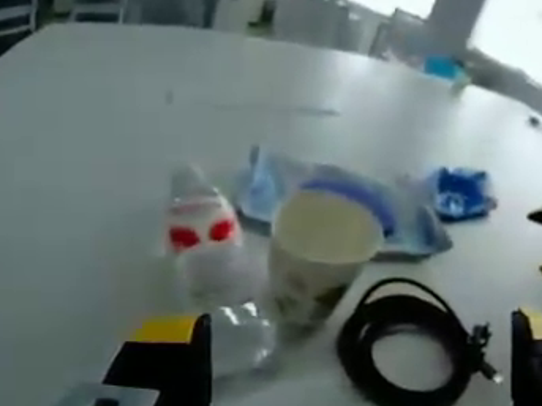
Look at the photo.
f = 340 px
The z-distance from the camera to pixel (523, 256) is 34 cm.
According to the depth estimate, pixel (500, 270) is 31 cm from the camera.
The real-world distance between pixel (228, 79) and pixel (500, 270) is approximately 55 cm.
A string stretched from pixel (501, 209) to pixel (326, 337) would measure 38 cm.
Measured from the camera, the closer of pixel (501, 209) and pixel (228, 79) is pixel (501, 209).
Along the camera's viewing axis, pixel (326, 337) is 23 cm out.
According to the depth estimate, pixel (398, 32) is 171 cm from the camera.
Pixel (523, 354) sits 7 cm from the camera.
